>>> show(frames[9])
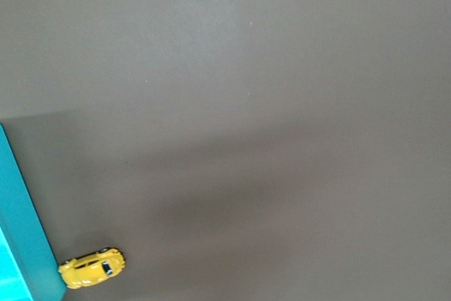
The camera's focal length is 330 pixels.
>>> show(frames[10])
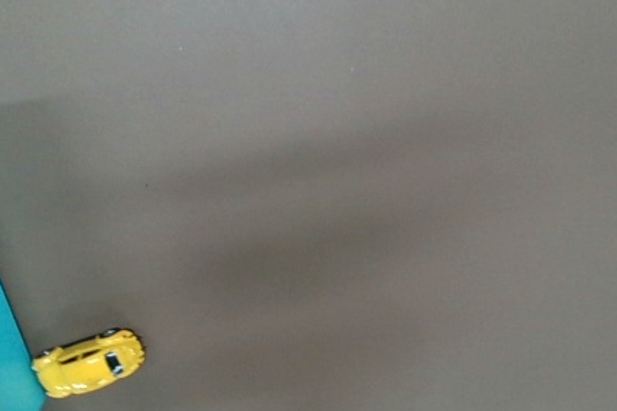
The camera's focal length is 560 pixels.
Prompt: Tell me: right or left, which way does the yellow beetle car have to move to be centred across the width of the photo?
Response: right

